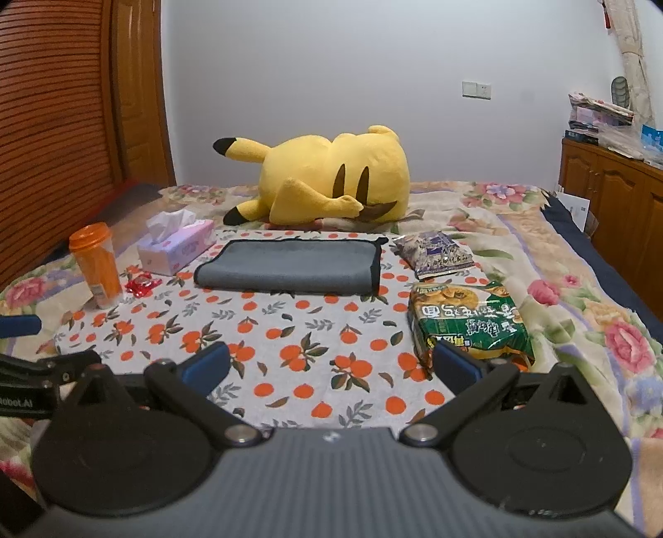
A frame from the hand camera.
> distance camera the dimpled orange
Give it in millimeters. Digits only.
Not found
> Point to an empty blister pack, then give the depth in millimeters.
No empty blister pack in this image
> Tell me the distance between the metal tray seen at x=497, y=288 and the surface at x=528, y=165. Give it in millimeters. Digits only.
Not in the image
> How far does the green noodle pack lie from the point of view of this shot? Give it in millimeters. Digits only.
315
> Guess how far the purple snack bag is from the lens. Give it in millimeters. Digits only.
503
